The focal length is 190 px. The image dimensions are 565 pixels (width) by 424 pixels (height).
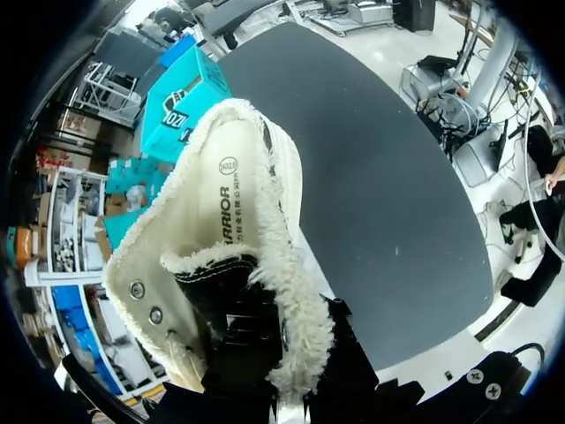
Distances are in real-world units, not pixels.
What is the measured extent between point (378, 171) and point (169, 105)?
26.36 inches

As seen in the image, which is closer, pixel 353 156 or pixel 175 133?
pixel 353 156

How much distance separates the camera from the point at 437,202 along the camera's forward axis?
0.277 m

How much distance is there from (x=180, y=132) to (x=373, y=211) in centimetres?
53.1

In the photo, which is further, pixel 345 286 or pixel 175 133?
pixel 175 133

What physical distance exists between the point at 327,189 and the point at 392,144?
170 millimetres

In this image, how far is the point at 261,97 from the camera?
43.8cm

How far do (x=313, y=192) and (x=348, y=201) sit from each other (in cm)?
7.1

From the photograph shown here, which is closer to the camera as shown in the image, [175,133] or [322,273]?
[322,273]

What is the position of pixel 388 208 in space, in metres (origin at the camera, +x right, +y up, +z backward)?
(0.190, 0.015, -0.314)

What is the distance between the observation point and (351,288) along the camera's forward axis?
325mm

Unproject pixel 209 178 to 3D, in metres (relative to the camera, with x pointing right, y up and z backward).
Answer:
(-0.048, 0.024, -0.107)

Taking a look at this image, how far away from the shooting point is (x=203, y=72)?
13.36 inches

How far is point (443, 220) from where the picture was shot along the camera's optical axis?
26.9 cm

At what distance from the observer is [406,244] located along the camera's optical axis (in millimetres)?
296

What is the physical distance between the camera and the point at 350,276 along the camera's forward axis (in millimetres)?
329

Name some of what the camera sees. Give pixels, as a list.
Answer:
- flat insole (231, 190)

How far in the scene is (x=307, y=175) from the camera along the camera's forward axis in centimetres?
37.6
